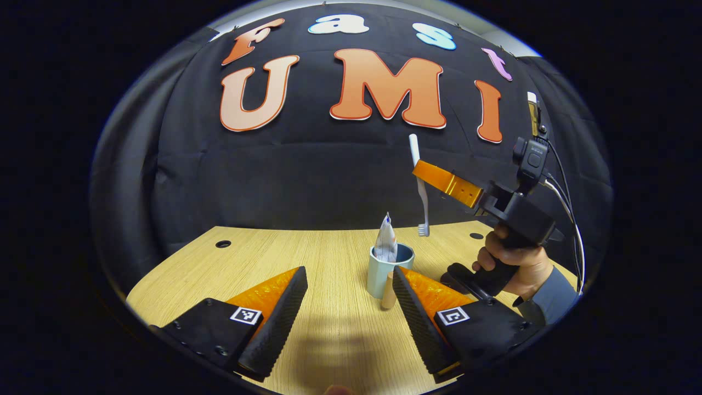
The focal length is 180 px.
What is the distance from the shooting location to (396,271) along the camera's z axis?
134 mm

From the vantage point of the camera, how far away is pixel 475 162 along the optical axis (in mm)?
516

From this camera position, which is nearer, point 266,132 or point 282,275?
point 282,275

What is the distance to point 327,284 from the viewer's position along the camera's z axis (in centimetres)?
32.4

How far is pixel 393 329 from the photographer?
20.3cm

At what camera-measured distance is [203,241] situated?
431mm

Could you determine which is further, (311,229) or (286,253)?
(311,229)

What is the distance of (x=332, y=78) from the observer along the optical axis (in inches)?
15.84

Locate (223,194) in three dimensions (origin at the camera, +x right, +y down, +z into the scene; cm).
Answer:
(-46.8, -3.1, 52.5)

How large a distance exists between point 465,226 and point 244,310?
0.740m

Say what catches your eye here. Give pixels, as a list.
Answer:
- light wood desktop (329, 340)

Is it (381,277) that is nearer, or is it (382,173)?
(381,277)

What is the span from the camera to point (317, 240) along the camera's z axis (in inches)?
20.60

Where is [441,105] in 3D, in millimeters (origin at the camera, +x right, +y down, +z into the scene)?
(299, -361, 437)

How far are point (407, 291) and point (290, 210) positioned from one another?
51.7cm

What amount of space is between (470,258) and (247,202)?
74.0cm

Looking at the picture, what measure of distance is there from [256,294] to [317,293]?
0.245 metres

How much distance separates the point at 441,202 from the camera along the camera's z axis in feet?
1.889
